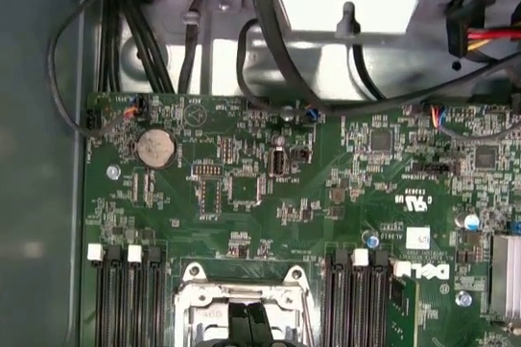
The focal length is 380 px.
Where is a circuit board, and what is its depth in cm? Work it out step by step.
Position in the image: (217, 183)
Edge pixels: (84, 234), (491, 241)
Span in the image = √((491 − 84)² + (241 − 234)²) = 407 px
Actual span ≈ 22.5 cm
Depth = focal length × actual span / span in the image = 380 × 22.5 / 407 = 21.0 cm
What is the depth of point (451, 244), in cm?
20.7
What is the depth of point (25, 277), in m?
0.156
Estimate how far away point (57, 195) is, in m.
0.184
